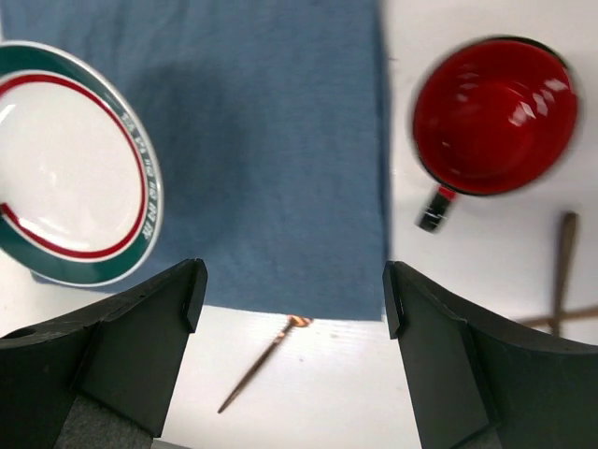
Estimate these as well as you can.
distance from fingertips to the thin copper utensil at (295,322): 233 millimeters
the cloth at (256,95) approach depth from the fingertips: 227 millimeters
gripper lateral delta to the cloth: Left by 43 millimeters
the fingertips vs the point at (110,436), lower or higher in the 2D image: Higher
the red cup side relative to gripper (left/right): Right
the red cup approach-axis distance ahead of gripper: 159 millimeters
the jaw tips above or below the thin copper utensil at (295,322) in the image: Above
